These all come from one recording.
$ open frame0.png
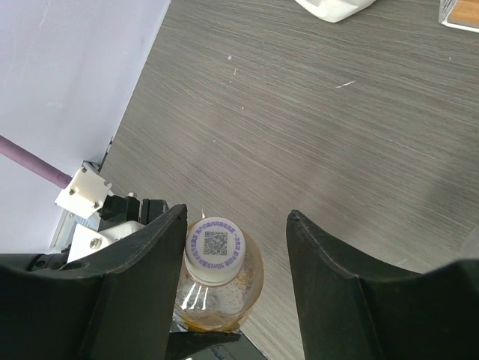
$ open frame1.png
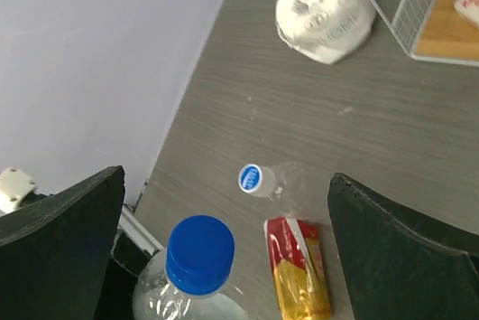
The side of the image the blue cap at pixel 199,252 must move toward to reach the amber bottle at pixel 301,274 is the right.
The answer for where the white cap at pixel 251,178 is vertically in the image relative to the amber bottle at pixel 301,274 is up.
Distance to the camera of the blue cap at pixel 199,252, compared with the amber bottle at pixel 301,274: closer.
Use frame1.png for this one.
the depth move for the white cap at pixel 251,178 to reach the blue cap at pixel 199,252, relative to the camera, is closer
